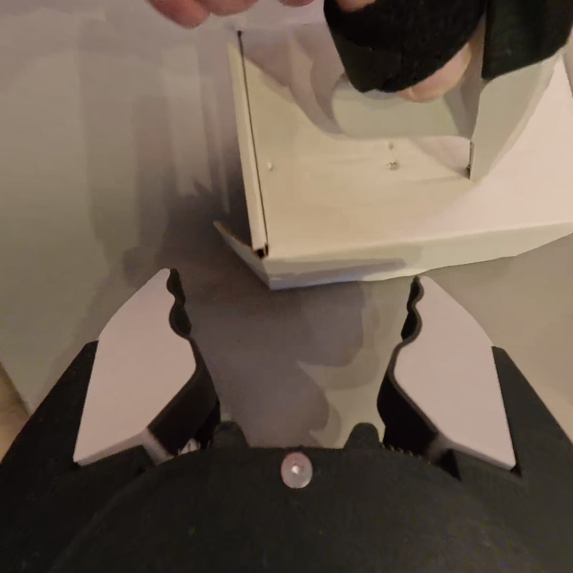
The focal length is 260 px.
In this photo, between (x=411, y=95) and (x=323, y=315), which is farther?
(x=323, y=315)

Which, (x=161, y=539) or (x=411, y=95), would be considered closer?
(x=161, y=539)

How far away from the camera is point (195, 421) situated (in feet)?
0.231

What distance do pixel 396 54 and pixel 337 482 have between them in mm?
93

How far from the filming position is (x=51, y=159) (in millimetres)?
172

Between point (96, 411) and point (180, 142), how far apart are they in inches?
6.46

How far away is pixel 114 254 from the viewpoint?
164 millimetres

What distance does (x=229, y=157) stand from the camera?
0.170 meters

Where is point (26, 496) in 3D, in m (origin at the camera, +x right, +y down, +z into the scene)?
(-0.047, 0.039, 0.050)

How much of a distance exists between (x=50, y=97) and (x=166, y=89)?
0.074 m

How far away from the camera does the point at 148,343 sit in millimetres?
82

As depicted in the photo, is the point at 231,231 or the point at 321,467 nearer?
the point at 321,467

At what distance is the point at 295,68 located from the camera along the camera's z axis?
0.115 metres

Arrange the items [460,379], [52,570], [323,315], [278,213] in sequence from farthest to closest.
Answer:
[323,315]
[278,213]
[460,379]
[52,570]

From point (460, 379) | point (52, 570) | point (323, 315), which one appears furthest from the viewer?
point (323, 315)

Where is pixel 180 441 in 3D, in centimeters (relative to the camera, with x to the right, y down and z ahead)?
(-2.7, 3.9, 6.7)

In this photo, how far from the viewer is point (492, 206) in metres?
0.107

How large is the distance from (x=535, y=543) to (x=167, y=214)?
191mm

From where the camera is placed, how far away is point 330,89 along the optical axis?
0.373 ft

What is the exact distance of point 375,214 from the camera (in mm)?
107

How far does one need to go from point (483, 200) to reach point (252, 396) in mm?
149

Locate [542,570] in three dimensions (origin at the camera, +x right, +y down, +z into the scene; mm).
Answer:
(40, 44, 39)

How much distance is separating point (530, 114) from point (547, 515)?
10.1cm
